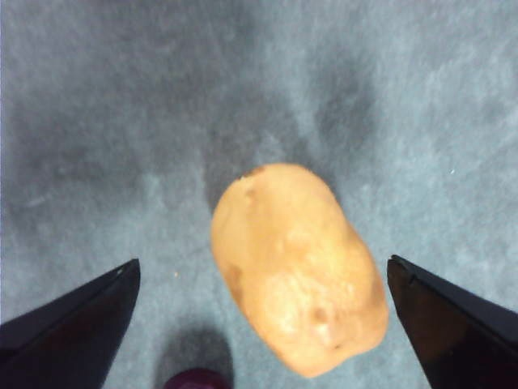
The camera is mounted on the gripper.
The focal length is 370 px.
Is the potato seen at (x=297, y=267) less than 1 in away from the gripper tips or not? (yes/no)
yes
